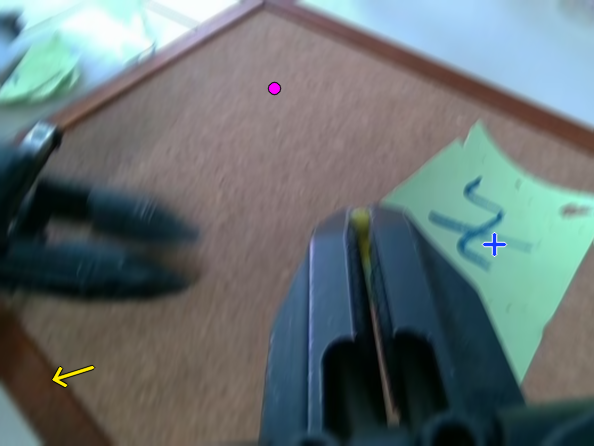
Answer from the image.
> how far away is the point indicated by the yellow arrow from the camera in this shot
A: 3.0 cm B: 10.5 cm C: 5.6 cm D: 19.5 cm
D
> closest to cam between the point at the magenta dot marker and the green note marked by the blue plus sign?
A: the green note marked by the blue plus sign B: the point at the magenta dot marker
A
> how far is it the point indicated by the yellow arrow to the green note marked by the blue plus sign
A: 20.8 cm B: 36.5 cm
A
